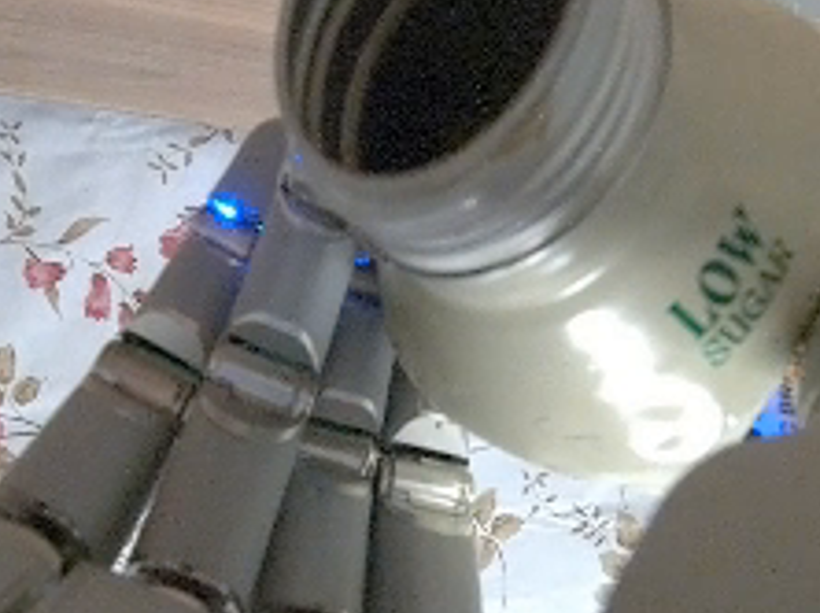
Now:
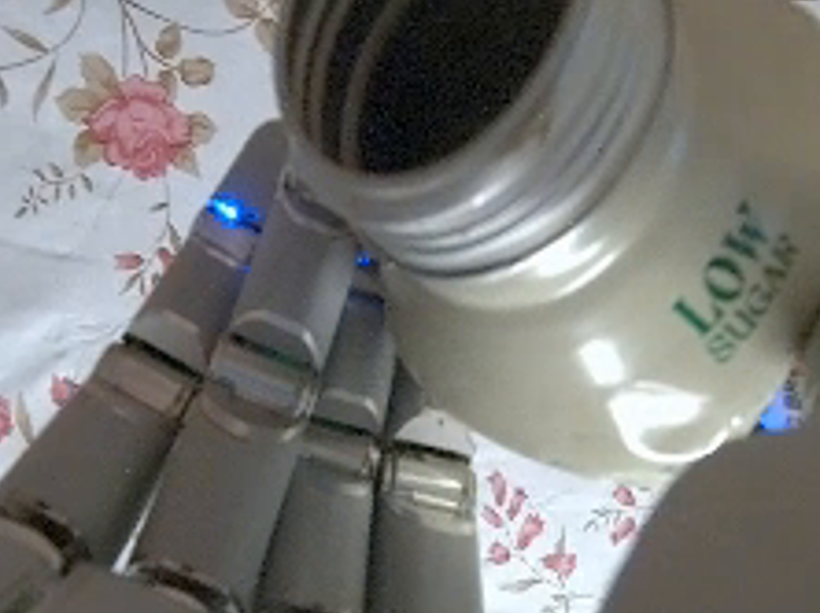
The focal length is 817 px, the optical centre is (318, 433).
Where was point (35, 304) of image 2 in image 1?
hidden
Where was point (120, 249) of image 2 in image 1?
hidden
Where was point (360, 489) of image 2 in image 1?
moved
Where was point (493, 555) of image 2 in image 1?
out of view
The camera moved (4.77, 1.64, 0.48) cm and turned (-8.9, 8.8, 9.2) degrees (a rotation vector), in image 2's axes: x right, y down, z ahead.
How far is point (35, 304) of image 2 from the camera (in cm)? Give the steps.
Match in image 1: hidden, so can't triangulate
Estimated depth ≈ 51.4 cm
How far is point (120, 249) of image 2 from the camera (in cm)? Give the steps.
Match in image 1: hidden, so can't triangulate
Estimated depth ≈ 51.7 cm
